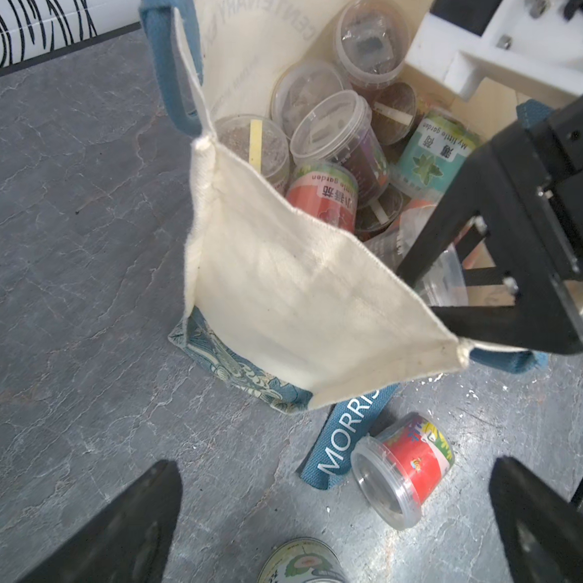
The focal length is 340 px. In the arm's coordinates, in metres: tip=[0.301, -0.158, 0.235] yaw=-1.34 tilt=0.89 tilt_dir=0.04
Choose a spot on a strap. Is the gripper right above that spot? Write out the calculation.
Strap: at (158, 20)
Where the gripper would land: (278, 448)
Gap right in the image ≈ -0.075 m
Gap up in the image ≈ 0.160 m
Image right, in the arm's axes = (cos(yaw), sin(yaw)) = (cos(-1.34), sin(-1.34)) = (0.229, -0.973)
Image up, in the arm's axes = (-sin(yaw), cos(yaw)) = (0.973, 0.229)
Move = gap right × image right + gap up × image up = -0.075 × (0.229, -0.973) + 0.160 × (0.973, 0.229) = (0.139, 0.110) m
Target = tip + move = (0.301, -0.158) + (0.139, 0.110) = (0.440, -0.048) m
Length of the move = √(0.139² + 0.110²) = 0.177 m
Lined up (within 0.02 m)? 0.177 ≥ 0.02, so no
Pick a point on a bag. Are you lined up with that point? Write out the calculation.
Bag: at (326, 331)
Where the gripper would land: (278, 448)
Gap right in the image ≈ 0.008 m
Gap up in the image ≈ 0.053 m
Image right, in the arm's axes = (cos(yaw), sin(yaw)) = (cos(-1.34), sin(-1.34)) = (0.229, -0.973)
Image up, in the arm's axes = (-sin(yaw), cos(yaw)) = (0.973, 0.229)
Move = gap right × image right + gap up × image up = 0.008 × (0.229, -0.973) + 0.053 × (0.973, 0.229) = (0.053, 0.004) m
Target = tip + move = (0.301, -0.158) + (0.053, 0.004) = (0.354, -0.154) m
Length of the move = √(0.053² + 0.004²) = 0.053 m
Lined up (within 0.02 m)? 0.053 ≥ 0.02, so no
